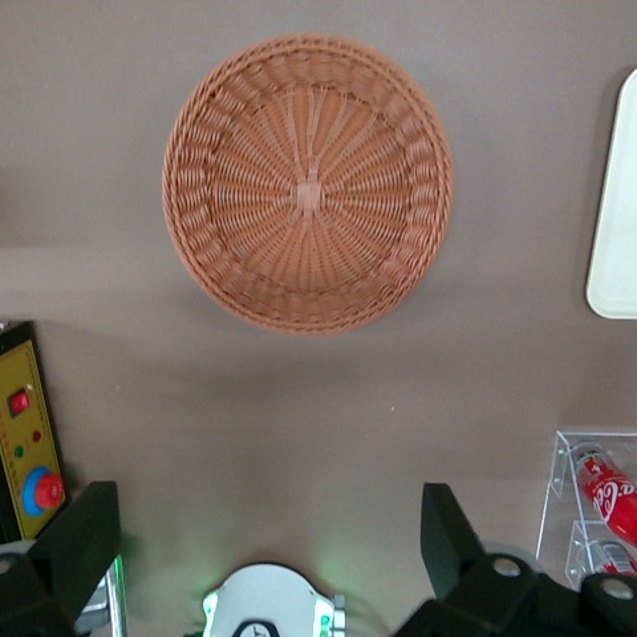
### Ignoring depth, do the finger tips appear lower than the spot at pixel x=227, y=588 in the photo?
no

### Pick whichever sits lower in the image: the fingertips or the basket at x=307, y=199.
the fingertips

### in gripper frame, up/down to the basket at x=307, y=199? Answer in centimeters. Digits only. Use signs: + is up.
+12.1

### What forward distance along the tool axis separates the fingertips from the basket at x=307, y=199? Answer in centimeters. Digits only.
41.9

